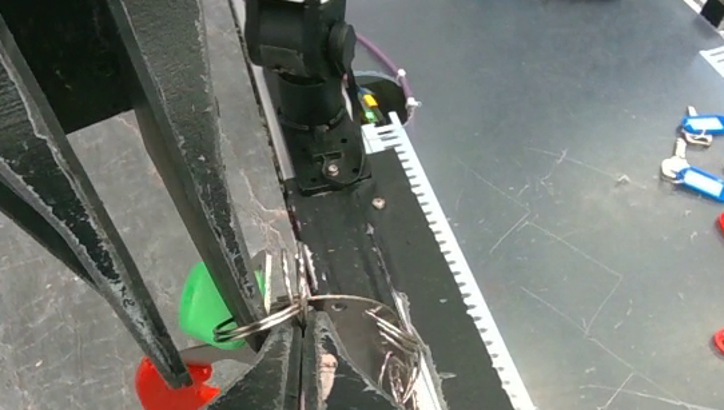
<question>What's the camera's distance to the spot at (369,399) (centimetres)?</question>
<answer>Around 8.9 cm.</answer>
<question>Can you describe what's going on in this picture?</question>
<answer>Black gripper fingers reach in from the left and bottom, with several metal rings caught around the lower ones. Behind them is a dark, scratched surface with a black mechanical part mounted on a strip beside a white notched edge. Green and red objects show at the lower left, and keys with blue tags lie on the right.</answer>
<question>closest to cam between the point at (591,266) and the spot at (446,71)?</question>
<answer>The point at (591,266).</answer>
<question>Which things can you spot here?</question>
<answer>I can see black gripper fingers, metal rings, a black mounted mechanical part, a white notched strip, keys with blue tags, and some green and red objects.</answer>
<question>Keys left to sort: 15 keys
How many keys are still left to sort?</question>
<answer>There are 15 keys left to sort.</answer>
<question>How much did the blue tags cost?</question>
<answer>I can't tell what they cost from a photo.</answer>
